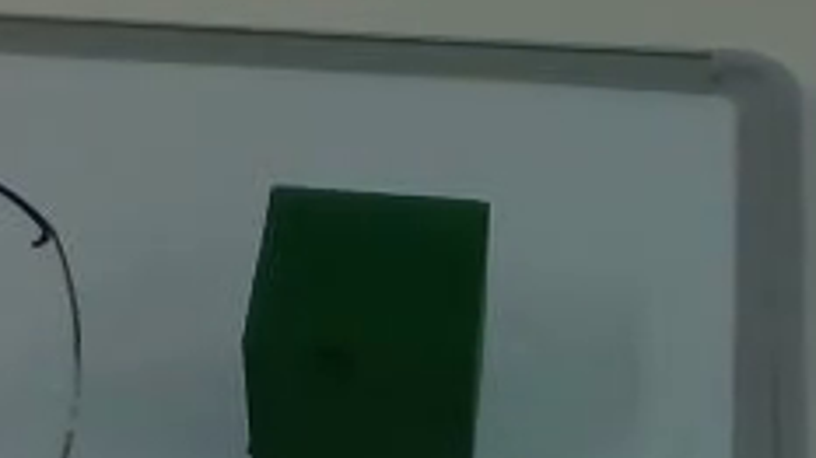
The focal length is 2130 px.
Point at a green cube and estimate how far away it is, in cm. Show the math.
Location: (365, 333)
Edge pixels: (243, 334), (480, 352)
Size in pixels = √((480 − 243)² + (352 − 334)²) = 238 px
Actual size ≈ 5.1 cm
Depth = focal length × actual size / size in pixels = 2130 × 5.1 / 238 = 45.6 cm
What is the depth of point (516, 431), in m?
0.502
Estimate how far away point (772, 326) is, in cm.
52.6
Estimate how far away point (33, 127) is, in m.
0.578
